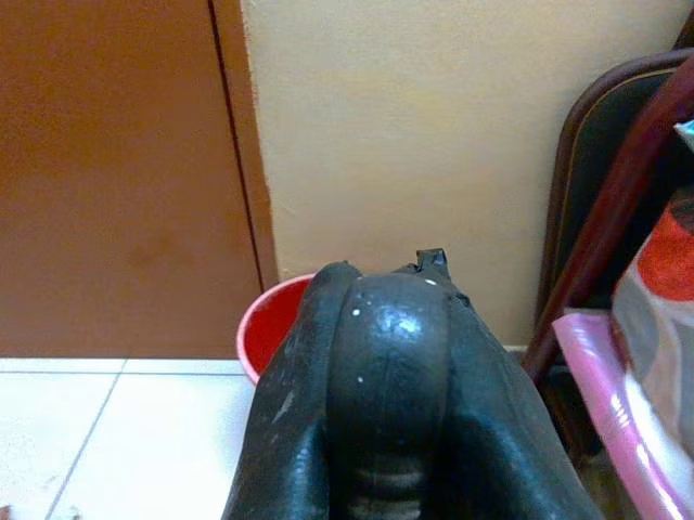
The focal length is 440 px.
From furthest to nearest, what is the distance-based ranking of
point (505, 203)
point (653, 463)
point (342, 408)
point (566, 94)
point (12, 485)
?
1. point (12, 485)
2. point (505, 203)
3. point (566, 94)
4. point (653, 463)
5. point (342, 408)

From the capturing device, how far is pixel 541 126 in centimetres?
59.1

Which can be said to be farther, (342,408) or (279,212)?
(279,212)

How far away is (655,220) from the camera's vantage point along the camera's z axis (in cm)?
52.7

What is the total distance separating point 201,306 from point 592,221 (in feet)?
2.206

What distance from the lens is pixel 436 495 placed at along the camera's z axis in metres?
0.061

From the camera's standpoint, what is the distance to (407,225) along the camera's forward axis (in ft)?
2.325

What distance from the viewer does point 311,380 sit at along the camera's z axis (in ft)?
0.199

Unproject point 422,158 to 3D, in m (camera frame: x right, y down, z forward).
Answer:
(0.106, -0.136, 0.632)

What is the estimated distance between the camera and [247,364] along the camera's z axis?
0.650 m

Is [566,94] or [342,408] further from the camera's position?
[566,94]

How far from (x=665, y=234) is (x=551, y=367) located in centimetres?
33.1

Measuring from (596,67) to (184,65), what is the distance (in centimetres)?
51.5

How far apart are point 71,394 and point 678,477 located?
102.5 cm

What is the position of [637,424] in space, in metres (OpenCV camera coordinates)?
(0.332, 0.197, 0.504)

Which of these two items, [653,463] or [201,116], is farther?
[201,116]

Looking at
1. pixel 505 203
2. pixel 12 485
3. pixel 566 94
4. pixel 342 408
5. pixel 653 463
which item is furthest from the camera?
pixel 12 485

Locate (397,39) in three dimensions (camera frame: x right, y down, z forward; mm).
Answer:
(59, -259, 531)

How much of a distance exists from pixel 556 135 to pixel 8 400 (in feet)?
3.726

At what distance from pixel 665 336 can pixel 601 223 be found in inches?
5.97

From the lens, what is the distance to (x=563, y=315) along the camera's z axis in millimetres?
651

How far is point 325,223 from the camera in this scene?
72.1cm

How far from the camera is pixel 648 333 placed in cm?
51.6
